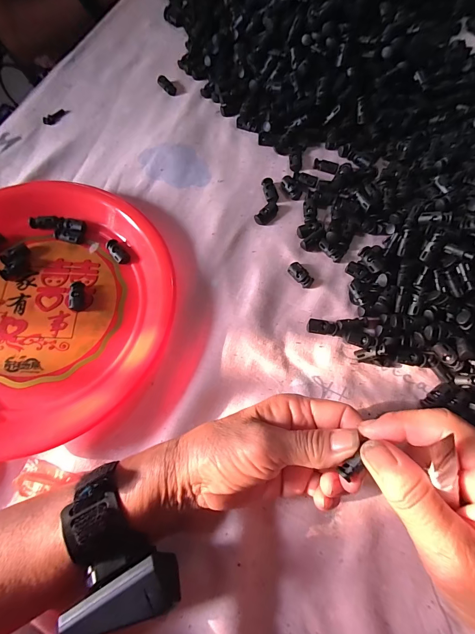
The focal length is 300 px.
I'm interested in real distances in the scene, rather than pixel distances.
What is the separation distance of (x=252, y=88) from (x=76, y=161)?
0.726 ft

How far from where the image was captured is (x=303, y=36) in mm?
338

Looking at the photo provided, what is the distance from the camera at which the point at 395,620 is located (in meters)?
0.225

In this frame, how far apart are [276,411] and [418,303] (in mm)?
169

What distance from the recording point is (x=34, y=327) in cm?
28.2

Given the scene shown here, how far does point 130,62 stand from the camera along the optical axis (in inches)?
15.86

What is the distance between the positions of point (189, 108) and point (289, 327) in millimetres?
303

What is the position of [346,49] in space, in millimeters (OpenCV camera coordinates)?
(119, -291, 331)

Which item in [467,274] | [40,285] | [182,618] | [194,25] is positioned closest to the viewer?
[182,618]

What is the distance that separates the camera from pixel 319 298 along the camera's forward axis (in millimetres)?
300

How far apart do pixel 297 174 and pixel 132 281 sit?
0.699 feet

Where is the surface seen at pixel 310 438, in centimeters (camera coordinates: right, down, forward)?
(4.6, 7.7, 19.2)

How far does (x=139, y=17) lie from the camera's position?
43.1 centimetres

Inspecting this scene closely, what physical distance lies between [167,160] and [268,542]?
1.263 ft

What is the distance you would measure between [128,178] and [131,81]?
0.153 meters

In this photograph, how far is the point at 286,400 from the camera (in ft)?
0.713

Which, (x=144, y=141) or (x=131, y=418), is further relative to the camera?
(x=144, y=141)

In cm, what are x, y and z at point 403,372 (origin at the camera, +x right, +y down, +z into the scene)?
(15.3, 5.1, 27.9)

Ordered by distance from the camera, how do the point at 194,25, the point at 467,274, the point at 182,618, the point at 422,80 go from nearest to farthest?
the point at 182,618 < the point at 467,274 < the point at 422,80 < the point at 194,25

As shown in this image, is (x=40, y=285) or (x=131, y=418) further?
(x=40, y=285)

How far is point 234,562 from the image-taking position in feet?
0.730

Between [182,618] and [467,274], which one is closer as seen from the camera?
[182,618]

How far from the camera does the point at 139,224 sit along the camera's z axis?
30.5 cm
